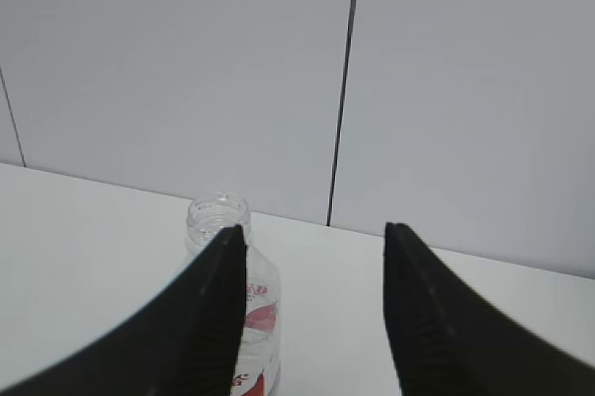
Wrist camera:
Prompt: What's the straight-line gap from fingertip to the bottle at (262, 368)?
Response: 152mm

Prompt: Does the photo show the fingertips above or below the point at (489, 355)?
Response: above

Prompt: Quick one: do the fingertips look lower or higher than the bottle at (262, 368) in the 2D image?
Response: higher

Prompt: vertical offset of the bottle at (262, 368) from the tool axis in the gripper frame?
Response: down: 126mm

